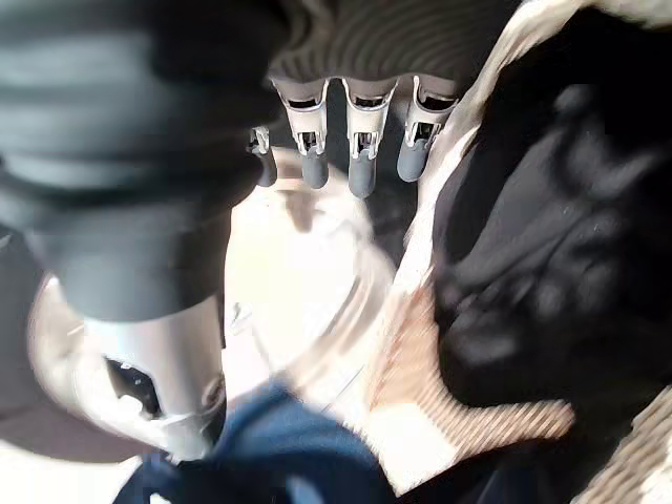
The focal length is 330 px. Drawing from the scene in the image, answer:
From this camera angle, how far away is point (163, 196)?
0.060 meters

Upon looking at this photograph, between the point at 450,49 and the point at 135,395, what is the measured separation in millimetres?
111

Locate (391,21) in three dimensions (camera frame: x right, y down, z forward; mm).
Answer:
(14, -50, 67)

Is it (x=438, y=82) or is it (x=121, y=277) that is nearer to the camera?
(x=121, y=277)

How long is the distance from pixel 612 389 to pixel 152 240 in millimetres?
261

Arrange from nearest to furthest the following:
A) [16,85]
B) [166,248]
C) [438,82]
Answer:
[16,85]
[166,248]
[438,82]

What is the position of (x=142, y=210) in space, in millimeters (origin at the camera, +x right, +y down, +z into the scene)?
(-32, -10, 60)

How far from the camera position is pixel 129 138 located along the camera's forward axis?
0.053 metres

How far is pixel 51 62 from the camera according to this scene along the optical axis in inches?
1.72

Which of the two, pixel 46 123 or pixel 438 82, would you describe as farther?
pixel 438 82

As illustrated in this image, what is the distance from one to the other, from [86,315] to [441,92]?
0.370 feet

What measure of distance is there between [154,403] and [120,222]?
4.7 cm

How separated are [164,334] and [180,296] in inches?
0.40

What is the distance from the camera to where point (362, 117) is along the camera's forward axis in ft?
0.445

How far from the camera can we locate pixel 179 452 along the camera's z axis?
0.089 metres

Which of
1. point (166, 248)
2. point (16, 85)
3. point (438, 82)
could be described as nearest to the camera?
point (16, 85)

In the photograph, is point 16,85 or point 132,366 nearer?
point 16,85

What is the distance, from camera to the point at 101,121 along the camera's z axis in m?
0.050

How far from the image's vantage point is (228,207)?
0.071 metres

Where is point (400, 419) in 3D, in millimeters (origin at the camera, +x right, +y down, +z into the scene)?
(92, 174, 382)

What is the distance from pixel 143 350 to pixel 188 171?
0.140 feet

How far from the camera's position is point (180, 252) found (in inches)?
2.70

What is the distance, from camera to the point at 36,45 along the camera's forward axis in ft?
0.137
